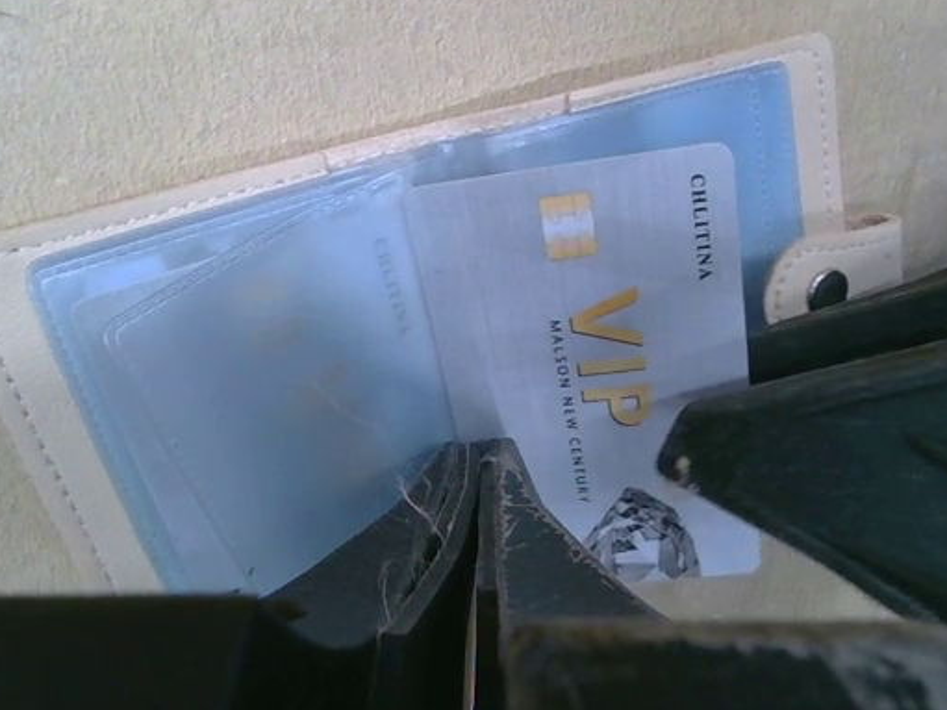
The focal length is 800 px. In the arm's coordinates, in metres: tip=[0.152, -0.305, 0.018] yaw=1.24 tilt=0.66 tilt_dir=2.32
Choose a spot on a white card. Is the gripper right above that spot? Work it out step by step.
White card: pixel (577, 254)
Spot straight below the gripper: (465, 438)
Gap right in the picture ~ 0.021 m
Gap up in the picture ~ 0.036 m
Picture right, in the arm's axes = (cos(yaw), sin(yaw)) = (cos(1.24), sin(1.24)) = (0.325, 0.946)
Picture up, in the arm's axes = (-sin(yaw), cos(yaw)) = (-0.946, 0.325)
Move = gap right * picture right + gap up * picture up = 0.021 * (0.325, 0.946) + 0.036 * (-0.946, 0.325) = (-0.027, 0.032) m
Target = tip + move = (0.152, -0.305) + (-0.027, 0.032) = (0.125, -0.273) m
Distance to move = sqrt((-0.027)**2 + 0.032**2) = 0.042 m
Lined up (within 0.02 m)? 0.042 >= 0.02, so no
